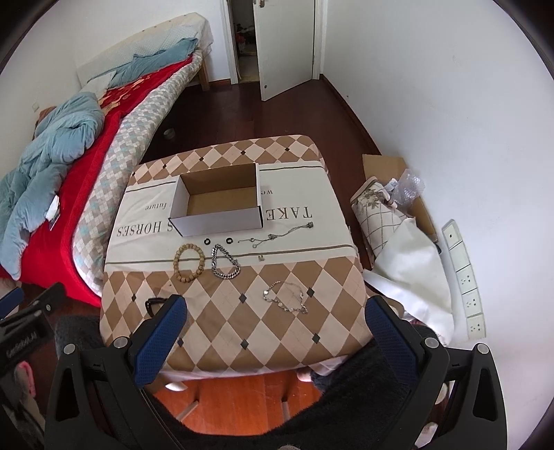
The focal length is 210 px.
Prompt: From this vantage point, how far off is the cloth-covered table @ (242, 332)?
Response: 33.9 cm.

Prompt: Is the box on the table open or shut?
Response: The box on the table is open.

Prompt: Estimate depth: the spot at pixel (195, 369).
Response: 30.5 cm.

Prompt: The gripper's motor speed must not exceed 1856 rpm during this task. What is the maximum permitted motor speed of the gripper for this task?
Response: 1856 rpm

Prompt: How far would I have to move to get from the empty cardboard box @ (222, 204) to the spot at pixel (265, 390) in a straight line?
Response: 65.9 cm.

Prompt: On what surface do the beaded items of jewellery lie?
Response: The beaded items lie on a table covered with a diamond-patterned cloth.

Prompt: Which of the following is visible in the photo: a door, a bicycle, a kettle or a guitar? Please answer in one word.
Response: Door

